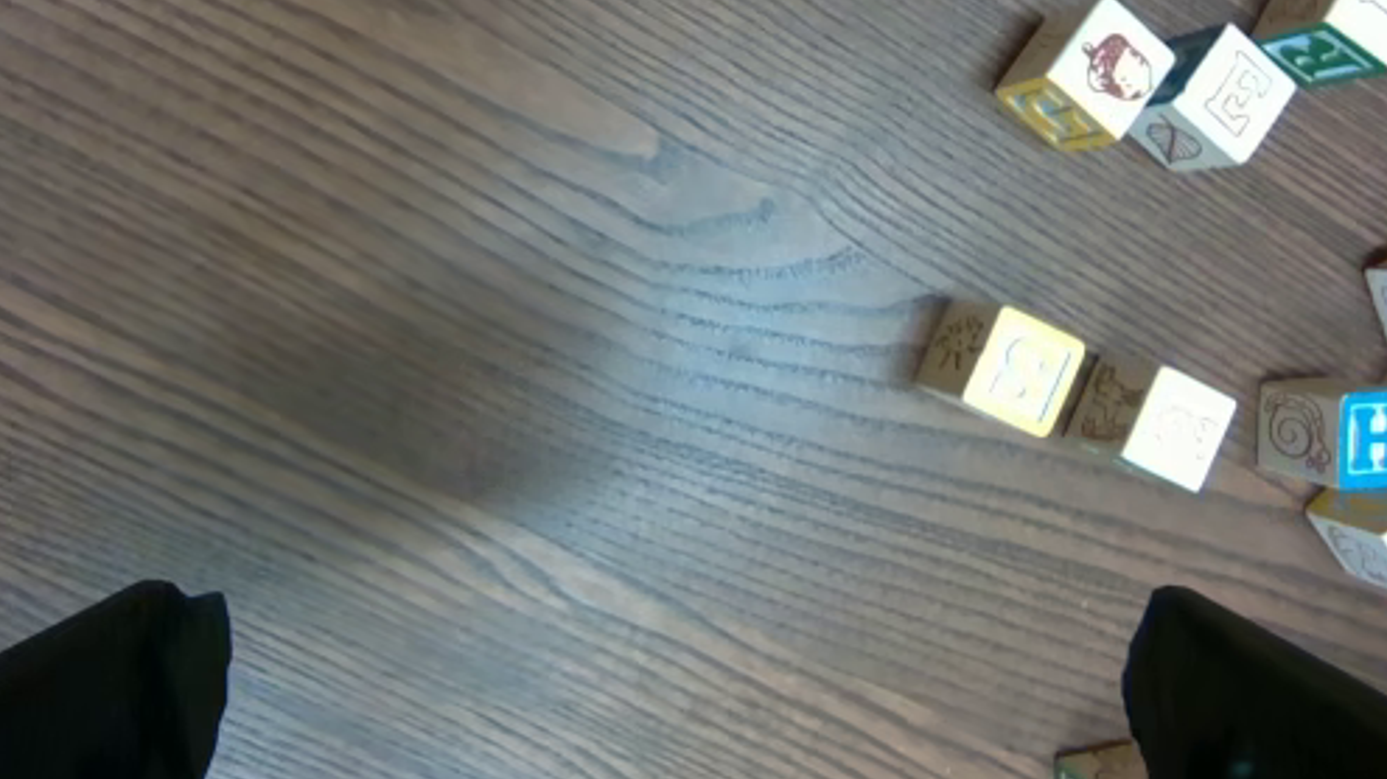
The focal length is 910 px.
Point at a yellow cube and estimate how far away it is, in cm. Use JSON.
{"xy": [1004, 360], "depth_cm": 26.1}
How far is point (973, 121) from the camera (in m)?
0.287
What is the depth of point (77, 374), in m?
0.246
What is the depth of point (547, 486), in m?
0.271
